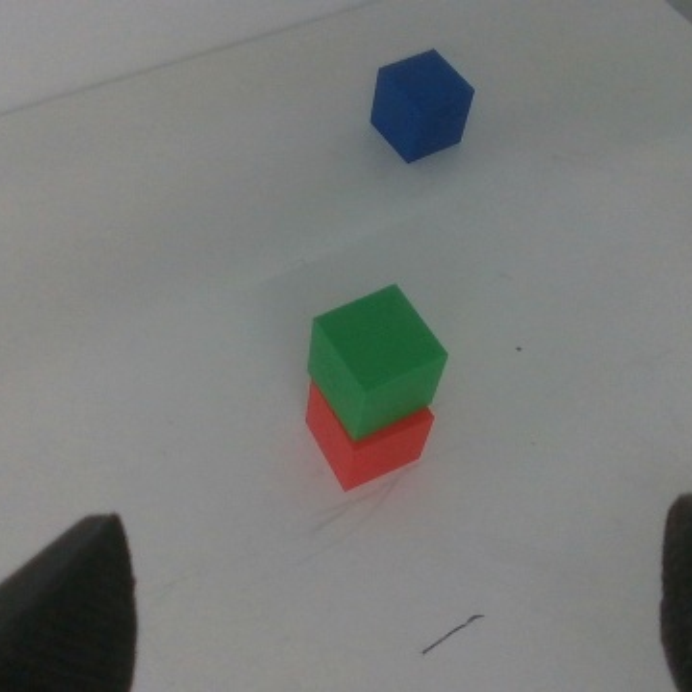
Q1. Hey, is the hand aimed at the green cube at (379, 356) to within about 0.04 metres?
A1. no

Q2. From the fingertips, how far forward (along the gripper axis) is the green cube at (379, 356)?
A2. 12 inches

